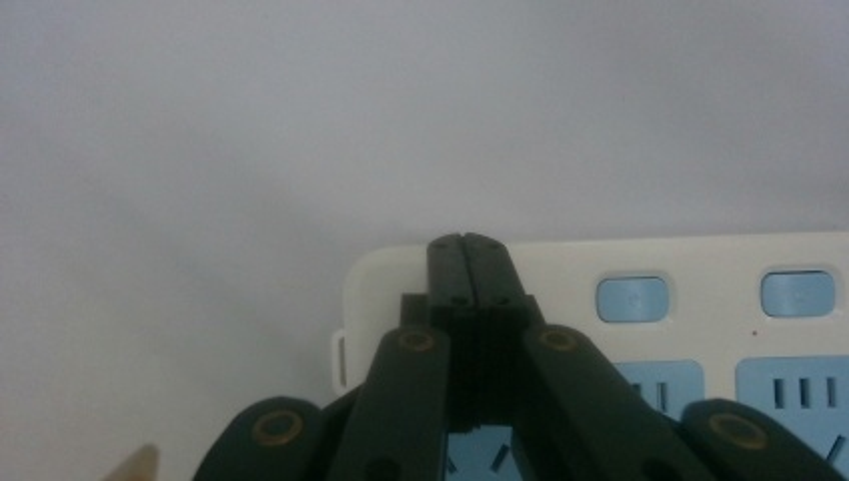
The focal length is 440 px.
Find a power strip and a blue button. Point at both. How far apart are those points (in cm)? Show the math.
Power strip: pixel (711, 313), depth ≈ 11.1 cm
Blue button: pixel (631, 297), depth ≈ 11.2 cm
Difference in the image plane ≈ 2.1 cm
Depth difference = 11.2 - 11.1 = 0.1 cm
Straight-line distance = √(difference in the image plane² + depth difference²) = √(2.1² + 0.1²) = 2.1 cm
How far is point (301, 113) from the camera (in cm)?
14.3
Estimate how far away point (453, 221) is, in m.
0.143
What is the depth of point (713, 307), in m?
0.111
